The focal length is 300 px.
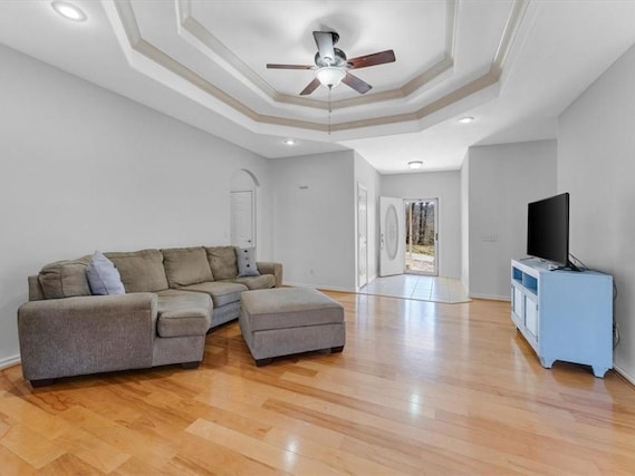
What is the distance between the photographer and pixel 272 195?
6139mm

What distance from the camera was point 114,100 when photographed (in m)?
3.22

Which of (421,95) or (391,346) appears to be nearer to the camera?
(391,346)

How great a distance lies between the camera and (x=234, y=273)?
432 cm

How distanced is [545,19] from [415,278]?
5.78 meters

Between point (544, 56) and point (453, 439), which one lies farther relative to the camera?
point (544, 56)

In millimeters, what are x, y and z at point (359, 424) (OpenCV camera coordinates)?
(247, 1104, 1812)

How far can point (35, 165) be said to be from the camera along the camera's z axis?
256 cm

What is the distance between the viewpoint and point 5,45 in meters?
2.36

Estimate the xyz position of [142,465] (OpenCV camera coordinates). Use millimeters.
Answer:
(-858, 1112, 1444)

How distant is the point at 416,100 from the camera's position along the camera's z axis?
4.00 metres

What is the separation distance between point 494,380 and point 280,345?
66.6 inches

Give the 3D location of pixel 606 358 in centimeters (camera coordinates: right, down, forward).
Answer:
(220, 92, 243)

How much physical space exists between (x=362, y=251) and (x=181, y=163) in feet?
11.9

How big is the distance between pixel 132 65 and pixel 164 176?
4.76 ft

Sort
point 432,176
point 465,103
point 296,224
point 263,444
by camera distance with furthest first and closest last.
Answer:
point 432,176, point 296,224, point 465,103, point 263,444

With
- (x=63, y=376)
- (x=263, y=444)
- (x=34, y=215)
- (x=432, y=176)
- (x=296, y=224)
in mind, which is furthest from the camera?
(x=432, y=176)

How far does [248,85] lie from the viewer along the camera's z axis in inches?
140

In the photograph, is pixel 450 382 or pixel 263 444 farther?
pixel 450 382

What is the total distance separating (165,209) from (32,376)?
2267 millimetres

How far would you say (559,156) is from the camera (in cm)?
369

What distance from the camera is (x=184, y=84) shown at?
10.6 ft

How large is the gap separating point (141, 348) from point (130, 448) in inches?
32.8
